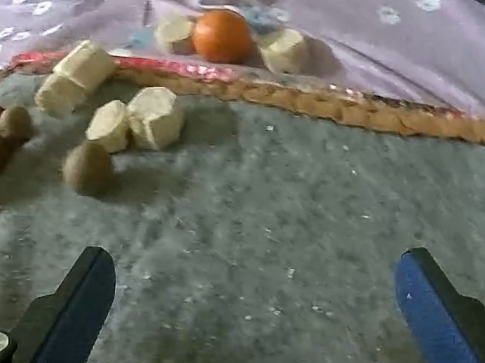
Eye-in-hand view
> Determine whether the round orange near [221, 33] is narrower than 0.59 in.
no
